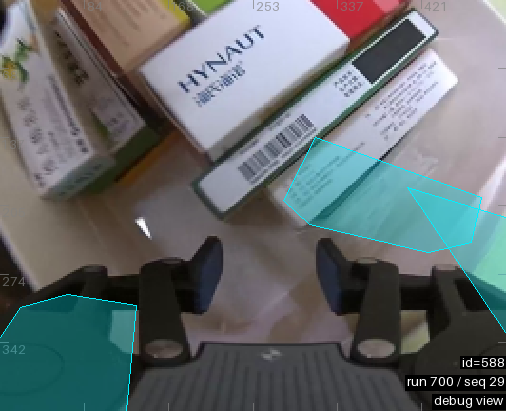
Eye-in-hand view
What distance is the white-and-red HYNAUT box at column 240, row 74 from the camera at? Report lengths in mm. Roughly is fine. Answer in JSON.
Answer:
{"result_mm": 164}
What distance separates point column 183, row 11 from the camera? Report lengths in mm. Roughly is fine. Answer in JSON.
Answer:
{"result_mm": 170}
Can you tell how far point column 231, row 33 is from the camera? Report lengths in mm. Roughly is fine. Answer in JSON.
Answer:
{"result_mm": 166}
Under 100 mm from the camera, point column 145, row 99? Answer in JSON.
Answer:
{"result": false}
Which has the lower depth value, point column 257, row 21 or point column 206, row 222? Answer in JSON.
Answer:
{"result": "point column 257, row 21"}
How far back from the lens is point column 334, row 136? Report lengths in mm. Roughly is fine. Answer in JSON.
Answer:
{"result_mm": 190}
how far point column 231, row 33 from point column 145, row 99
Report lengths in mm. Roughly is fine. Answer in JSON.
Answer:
{"result_mm": 62}
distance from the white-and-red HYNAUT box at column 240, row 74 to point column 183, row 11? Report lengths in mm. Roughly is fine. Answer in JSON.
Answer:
{"result_mm": 51}
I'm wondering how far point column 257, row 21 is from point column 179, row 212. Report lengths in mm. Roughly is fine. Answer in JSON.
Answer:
{"result_mm": 142}
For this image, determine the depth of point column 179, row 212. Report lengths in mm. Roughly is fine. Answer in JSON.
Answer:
{"result_mm": 255}
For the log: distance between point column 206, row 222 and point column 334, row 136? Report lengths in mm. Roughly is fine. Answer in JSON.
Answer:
{"result_mm": 112}
